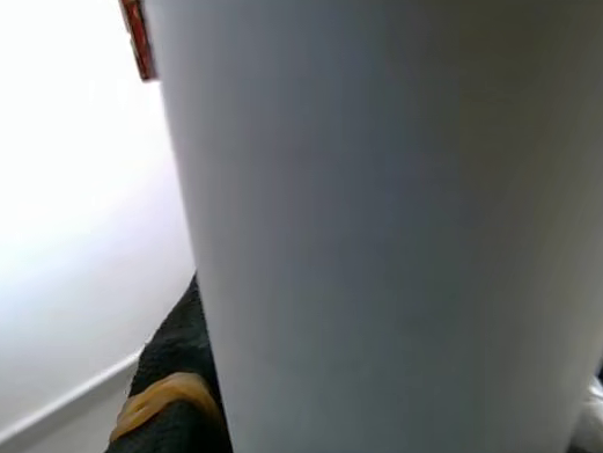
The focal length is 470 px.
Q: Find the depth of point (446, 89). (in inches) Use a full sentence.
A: Point (446, 89) appears at a camera distance of 1.6 in.
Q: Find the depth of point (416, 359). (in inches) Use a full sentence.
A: Point (416, 359) appears at a camera distance of 2.2 in.
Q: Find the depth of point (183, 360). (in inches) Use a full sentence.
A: Point (183, 360) appears at a camera distance of 2.6 in.
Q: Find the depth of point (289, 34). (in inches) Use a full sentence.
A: Point (289, 34) appears at a camera distance of 1.7 in.
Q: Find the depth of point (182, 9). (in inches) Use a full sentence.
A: Point (182, 9) appears at a camera distance of 1.9 in.
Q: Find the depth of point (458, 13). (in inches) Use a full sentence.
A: Point (458, 13) appears at a camera distance of 1.5 in.
